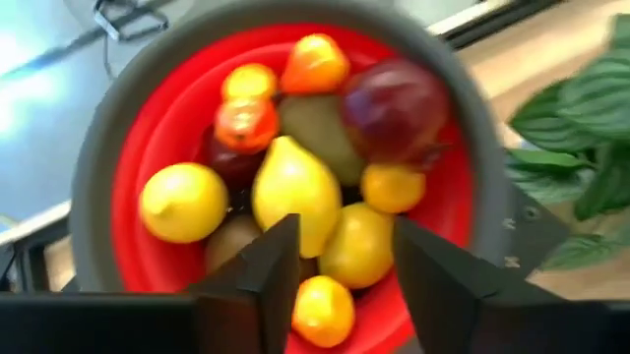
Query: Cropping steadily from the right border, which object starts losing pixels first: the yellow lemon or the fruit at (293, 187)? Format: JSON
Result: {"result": "the fruit"}
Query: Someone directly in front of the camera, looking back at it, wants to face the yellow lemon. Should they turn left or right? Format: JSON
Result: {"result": "right"}
